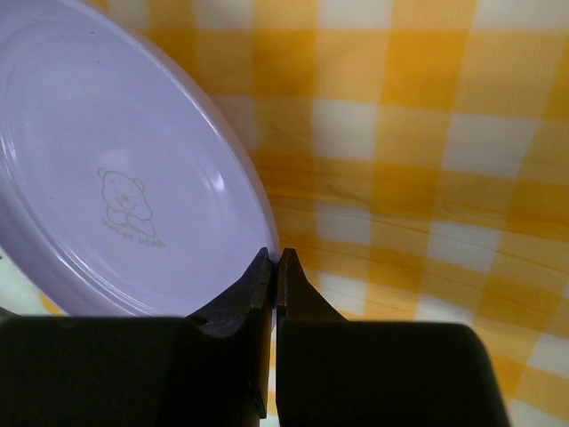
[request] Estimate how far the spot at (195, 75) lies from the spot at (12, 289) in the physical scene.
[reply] roughly 0.436 m
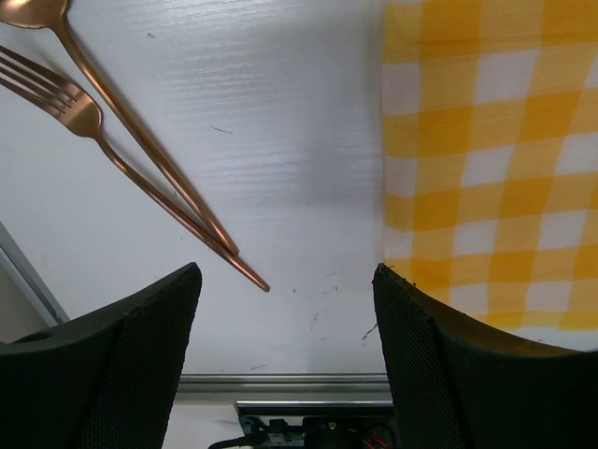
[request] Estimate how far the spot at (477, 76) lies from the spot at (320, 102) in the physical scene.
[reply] roughly 0.077 m
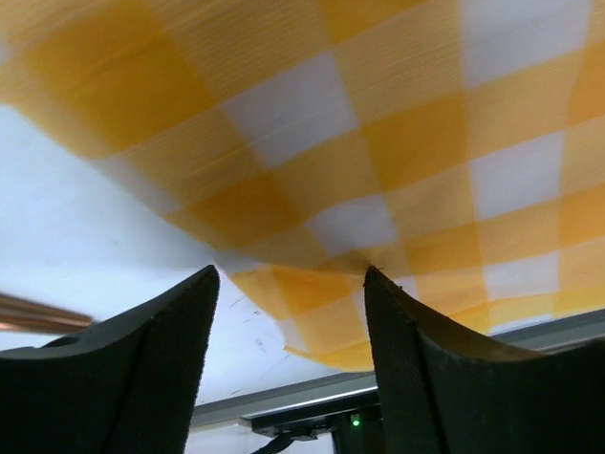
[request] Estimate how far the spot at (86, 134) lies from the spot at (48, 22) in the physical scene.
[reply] roughly 0.029 m
